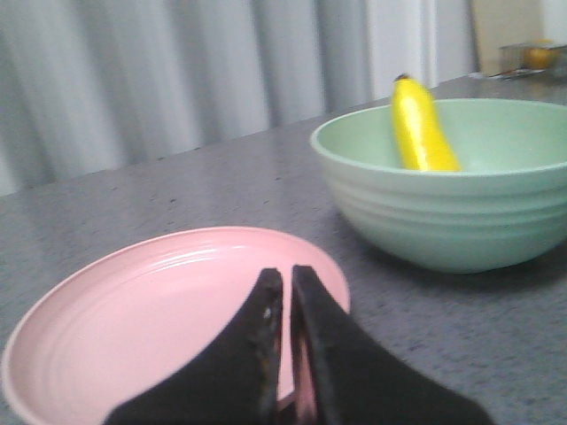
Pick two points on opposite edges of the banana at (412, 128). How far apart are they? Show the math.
Real size ≈ 3.9 cm
Endpoints: (394, 136), (438, 119)
Size in pixels = sqrt((438 - 394)^2 + (136 - 119)^2) = 47 px
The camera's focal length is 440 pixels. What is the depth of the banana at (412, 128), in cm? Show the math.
Distance from the camera = focal length * real size / size in pixels = 440 * 3.9 / 47 = 36.5 cm
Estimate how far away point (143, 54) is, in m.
0.645
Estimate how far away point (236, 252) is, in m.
0.342
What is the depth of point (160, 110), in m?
0.683
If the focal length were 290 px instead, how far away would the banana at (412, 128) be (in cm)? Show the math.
Distance from the camera = focal length * real size / size in pixels = 290 * 3.9 / 47 = 24.1 cm
